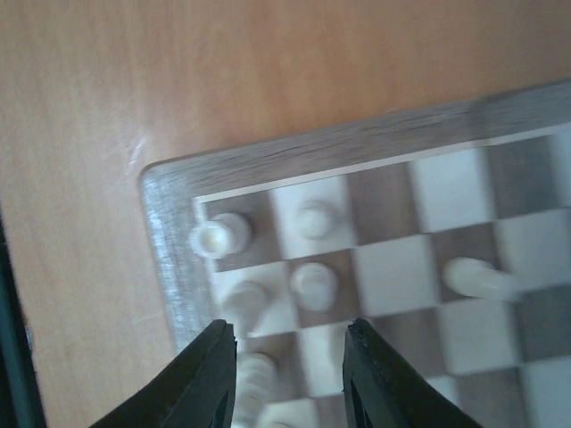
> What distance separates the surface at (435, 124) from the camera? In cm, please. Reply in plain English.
The depth of the surface at (435, 124) is 14.2 cm.
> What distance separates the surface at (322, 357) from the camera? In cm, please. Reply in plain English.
The depth of the surface at (322, 357) is 14.9 cm.
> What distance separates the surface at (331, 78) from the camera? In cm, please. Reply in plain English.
The depth of the surface at (331, 78) is 16.9 cm.
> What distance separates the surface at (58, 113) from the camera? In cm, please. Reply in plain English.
The depth of the surface at (58, 113) is 17.7 cm.
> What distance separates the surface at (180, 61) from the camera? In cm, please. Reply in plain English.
The depth of the surface at (180, 61) is 17.2 cm.
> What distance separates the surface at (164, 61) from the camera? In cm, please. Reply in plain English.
The depth of the surface at (164, 61) is 17.3 cm.
